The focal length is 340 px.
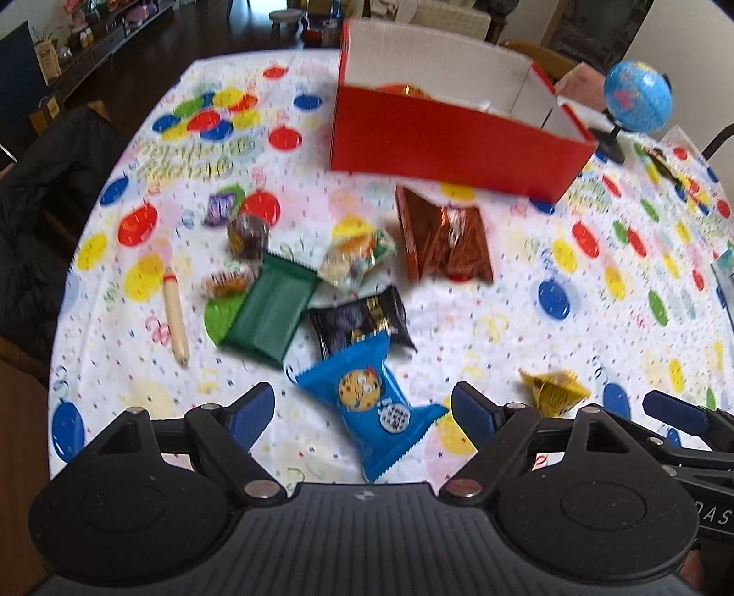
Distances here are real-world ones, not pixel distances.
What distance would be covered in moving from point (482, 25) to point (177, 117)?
1.914m

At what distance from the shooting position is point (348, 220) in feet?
1.010

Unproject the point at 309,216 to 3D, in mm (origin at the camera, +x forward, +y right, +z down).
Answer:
(304, -49, -81)

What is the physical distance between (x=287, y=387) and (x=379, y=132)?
23.2 centimetres

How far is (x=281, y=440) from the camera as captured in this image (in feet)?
0.721

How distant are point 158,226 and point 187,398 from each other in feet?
0.548

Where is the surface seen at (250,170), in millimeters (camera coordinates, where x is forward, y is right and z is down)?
(319, -115, -137)

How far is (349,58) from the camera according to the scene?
0.381 metres

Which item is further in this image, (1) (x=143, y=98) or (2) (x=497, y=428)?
(1) (x=143, y=98)

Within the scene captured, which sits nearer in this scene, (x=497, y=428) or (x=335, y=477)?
(x=497, y=428)

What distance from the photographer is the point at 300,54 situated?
46.1 centimetres

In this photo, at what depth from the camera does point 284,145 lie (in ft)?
1.132

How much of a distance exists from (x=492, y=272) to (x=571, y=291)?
4.18 inches

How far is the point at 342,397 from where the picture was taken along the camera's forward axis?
206mm

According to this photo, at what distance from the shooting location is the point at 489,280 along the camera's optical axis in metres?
0.297

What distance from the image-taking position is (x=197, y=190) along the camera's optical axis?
30.3 cm

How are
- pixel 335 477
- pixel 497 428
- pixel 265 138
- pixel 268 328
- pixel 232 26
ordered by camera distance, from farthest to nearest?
1. pixel 232 26
2. pixel 265 138
3. pixel 268 328
4. pixel 335 477
5. pixel 497 428

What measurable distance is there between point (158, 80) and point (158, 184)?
2.220 metres

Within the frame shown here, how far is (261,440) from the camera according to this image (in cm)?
21.8

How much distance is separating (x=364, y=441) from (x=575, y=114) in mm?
408

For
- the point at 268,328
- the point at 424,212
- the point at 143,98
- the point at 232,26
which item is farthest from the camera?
the point at 232,26

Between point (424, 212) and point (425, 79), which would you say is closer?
point (424, 212)

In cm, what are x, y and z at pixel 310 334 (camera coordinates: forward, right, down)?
(25.7, -3.9, 2.2)
